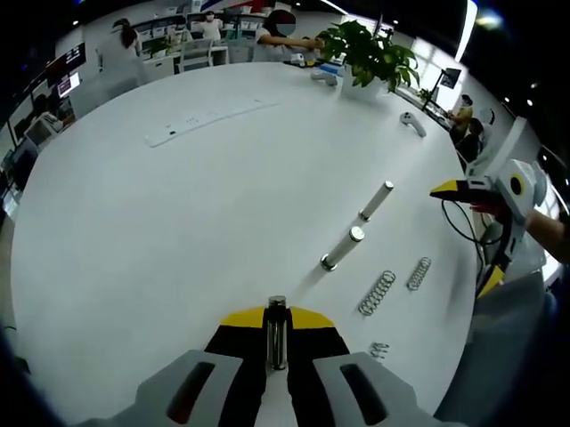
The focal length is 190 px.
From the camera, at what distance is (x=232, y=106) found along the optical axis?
345 mm

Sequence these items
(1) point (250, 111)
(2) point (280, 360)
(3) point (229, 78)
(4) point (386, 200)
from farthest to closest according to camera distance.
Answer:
1. (3) point (229, 78)
2. (1) point (250, 111)
3. (4) point (386, 200)
4. (2) point (280, 360)

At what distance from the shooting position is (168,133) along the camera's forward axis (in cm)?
26.1

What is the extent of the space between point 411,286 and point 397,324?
4.8cm

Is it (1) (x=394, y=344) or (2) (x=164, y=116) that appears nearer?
(1) (x=394, y=344)

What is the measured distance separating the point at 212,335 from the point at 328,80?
87.7 cm

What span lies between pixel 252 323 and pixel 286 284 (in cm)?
8.0

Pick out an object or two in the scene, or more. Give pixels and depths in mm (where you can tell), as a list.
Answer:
- flat white strip (209, 120): 297 mm
- potted plant (370, 58)
- metal pin (277, 338): 104 mm

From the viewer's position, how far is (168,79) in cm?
50.8

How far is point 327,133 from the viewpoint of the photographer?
323 millimetres

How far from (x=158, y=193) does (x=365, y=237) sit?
0.249 meters

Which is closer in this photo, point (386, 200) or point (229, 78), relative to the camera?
point (386, 200)

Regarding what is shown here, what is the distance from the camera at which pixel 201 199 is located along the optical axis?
194 millimetres

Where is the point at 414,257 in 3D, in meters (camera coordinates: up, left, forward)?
(-0.048, -0.174, 0.192)

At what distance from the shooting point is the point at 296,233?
188 mm

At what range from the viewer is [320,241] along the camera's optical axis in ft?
0.612

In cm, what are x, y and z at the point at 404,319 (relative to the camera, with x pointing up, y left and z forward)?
(-10.6, -13.3, 14.6)

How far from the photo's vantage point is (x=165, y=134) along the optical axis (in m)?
0.260
